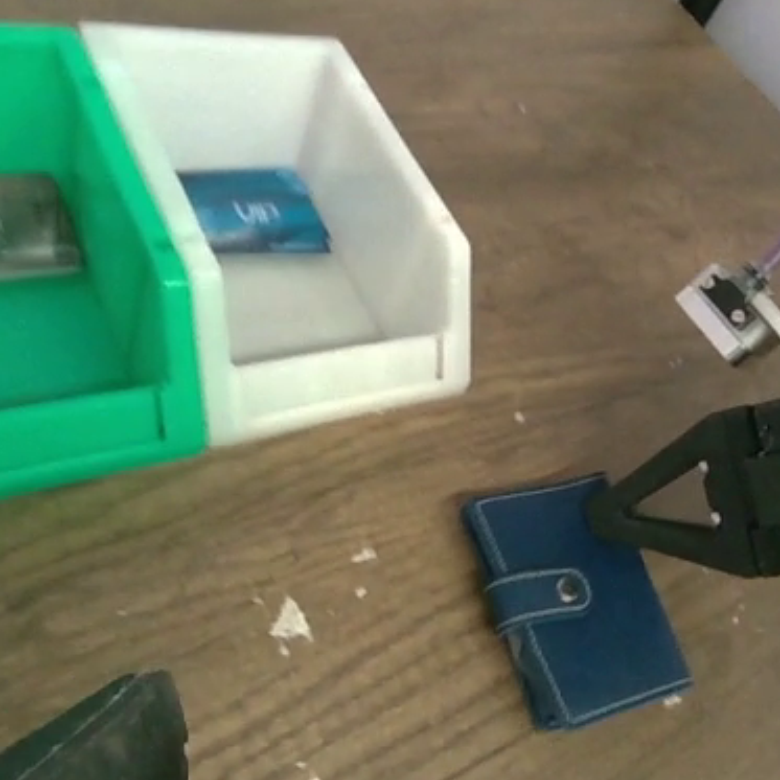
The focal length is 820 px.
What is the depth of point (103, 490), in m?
0.313
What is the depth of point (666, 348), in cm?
49.1
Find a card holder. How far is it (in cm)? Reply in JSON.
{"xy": [576, 609], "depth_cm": 33.8}
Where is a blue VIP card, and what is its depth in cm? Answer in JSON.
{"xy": [256, 212], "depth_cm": 41.4}
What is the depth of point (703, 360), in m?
0.498
